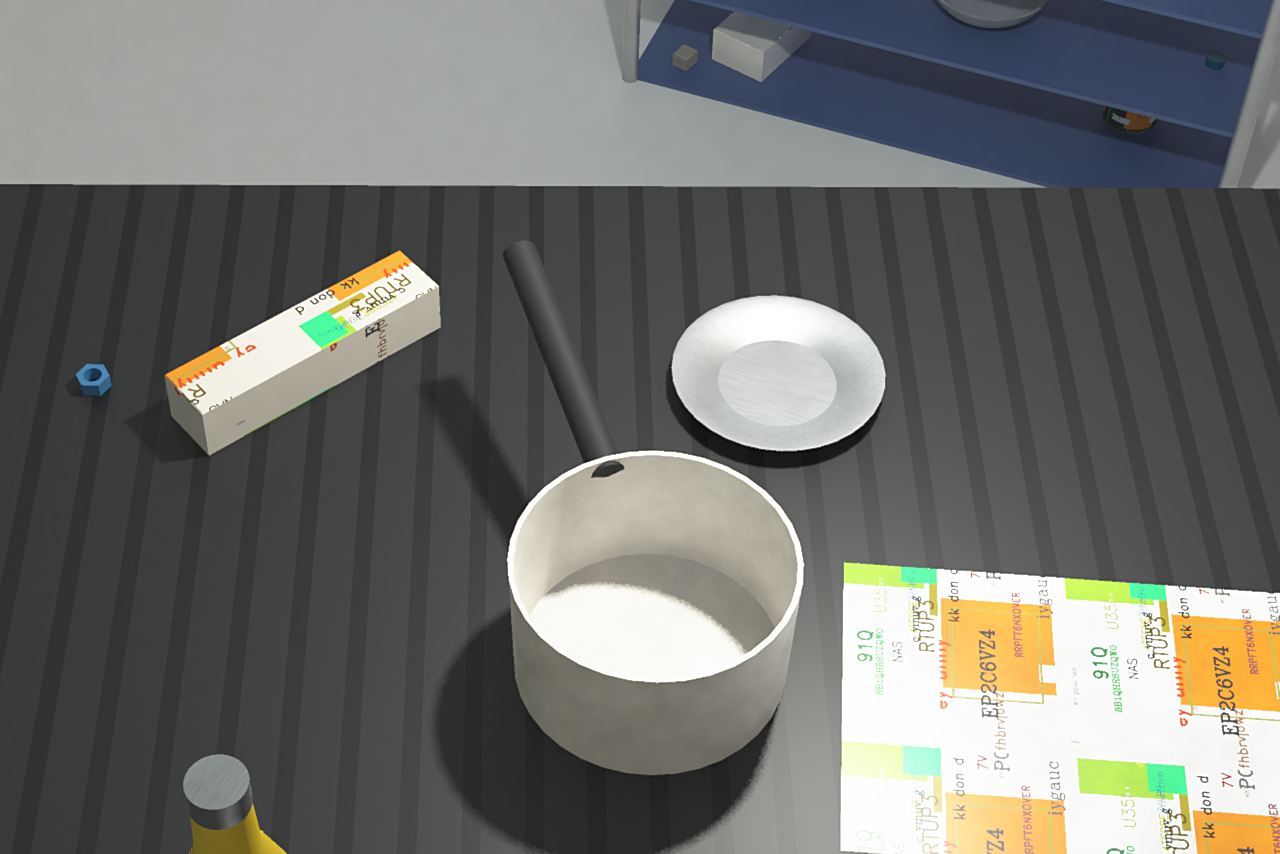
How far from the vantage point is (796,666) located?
4.601ft

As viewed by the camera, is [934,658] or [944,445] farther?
[944,445]

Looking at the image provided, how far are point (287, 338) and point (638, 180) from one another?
127.3 centimetres

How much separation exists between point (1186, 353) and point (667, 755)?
0.503m

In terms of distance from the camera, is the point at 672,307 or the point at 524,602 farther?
the point at 672,307

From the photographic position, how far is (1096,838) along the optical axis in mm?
1327

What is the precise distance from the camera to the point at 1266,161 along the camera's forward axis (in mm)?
2804

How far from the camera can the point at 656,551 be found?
1.450m

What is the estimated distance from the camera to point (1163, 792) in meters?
1.349

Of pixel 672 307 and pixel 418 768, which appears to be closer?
pixel 418 768

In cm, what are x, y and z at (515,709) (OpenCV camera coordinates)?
(-7.4, 16.8, 137.5)

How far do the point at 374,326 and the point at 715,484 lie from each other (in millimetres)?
282

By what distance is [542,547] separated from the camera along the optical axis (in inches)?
54.88

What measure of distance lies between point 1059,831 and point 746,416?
357 mm

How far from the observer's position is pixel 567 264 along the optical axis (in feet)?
5.352

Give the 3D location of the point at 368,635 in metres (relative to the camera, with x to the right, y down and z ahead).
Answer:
(-0.165, 0.127, 1.408)

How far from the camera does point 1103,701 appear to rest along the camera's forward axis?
139.1cm
